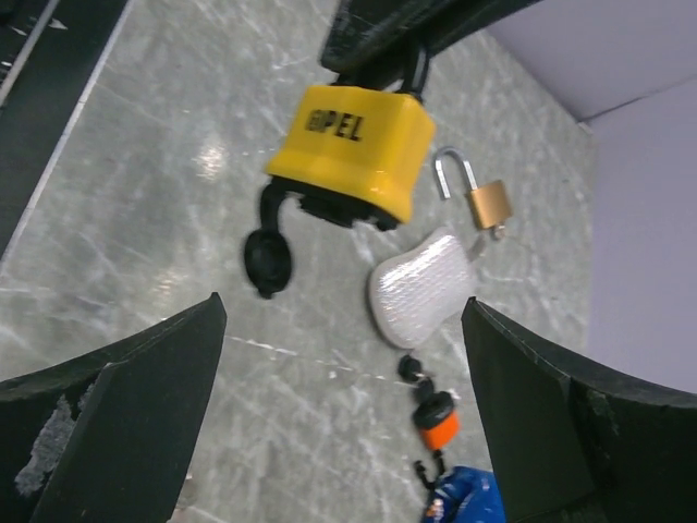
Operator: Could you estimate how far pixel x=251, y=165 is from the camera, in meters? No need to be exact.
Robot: 0.37 meters
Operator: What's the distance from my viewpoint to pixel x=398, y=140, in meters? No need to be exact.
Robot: 0.12 meters
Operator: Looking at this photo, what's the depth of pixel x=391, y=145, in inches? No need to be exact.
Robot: 5 inches
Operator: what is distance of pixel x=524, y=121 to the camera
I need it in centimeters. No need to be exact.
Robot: 64 centimeters
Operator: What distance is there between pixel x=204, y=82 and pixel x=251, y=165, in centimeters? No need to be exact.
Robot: 8 centimeters
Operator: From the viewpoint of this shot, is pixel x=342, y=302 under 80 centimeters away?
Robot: Yes
